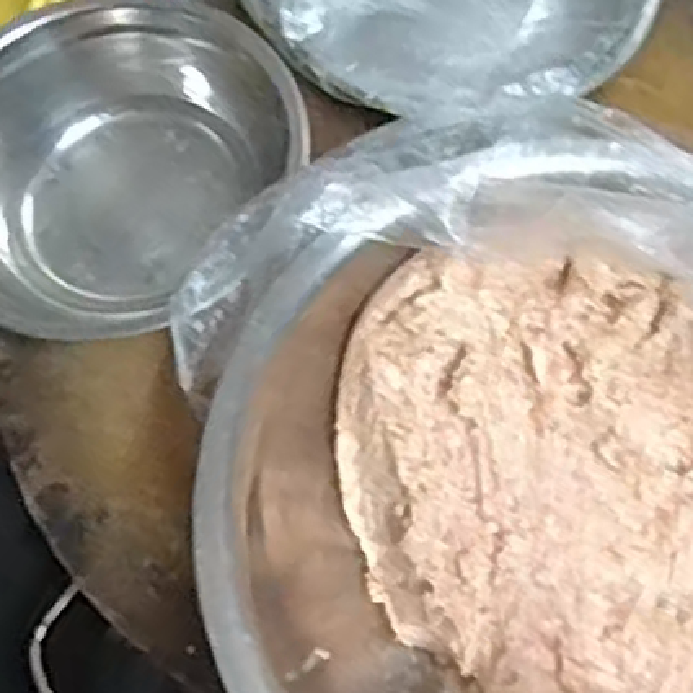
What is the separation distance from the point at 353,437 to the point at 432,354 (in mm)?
46

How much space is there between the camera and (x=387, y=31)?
0.49 metres

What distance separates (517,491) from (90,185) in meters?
0.25

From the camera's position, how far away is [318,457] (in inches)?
16.46

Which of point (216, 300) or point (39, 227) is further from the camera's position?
point (39, 227)

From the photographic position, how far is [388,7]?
0.50 metres

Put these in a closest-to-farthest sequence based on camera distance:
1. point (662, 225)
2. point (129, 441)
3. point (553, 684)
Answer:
point (662, 225)
point (553, 684)
point (129, 441)

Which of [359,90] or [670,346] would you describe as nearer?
[670,346]

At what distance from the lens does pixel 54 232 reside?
48.9 cm

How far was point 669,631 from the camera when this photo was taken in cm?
36.4

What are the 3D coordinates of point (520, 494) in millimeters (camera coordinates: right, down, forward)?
(62, 53, 377)

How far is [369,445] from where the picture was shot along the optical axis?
39.6 centimetres

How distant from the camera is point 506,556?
372 millimetres

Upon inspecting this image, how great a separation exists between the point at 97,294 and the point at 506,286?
0.20 m

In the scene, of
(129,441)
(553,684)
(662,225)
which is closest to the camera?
(662,225)

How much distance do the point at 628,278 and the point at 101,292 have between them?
244 millimetres

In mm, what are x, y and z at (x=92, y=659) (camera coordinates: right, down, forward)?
(-123, 151, 530)

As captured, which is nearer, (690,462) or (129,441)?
(690,462)

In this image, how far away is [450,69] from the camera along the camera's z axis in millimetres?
492

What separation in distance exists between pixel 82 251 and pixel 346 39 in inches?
6.17

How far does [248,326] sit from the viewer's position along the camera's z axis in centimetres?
38.3

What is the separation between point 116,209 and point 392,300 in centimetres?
16.8

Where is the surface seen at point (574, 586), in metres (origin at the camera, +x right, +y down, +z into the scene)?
(0.079, 0.083, 0.369)
